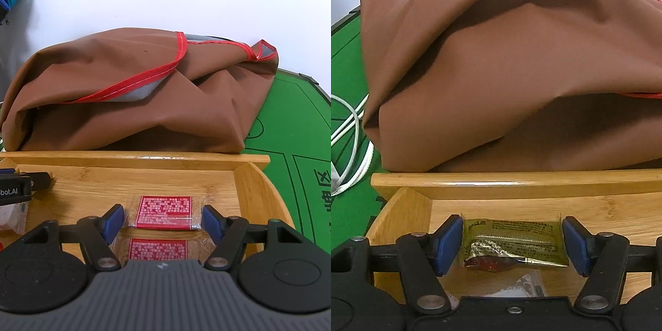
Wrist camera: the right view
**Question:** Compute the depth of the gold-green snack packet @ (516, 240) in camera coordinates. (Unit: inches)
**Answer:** 6.2 in

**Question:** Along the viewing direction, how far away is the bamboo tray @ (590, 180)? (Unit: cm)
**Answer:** 18.0 cm

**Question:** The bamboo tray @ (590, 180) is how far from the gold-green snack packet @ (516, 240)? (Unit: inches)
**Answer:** 2.6 in

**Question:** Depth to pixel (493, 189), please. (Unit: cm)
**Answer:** 18.1 cm

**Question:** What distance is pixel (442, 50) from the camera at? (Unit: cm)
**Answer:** 16.5 cm

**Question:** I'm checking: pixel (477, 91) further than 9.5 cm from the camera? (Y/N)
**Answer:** Y

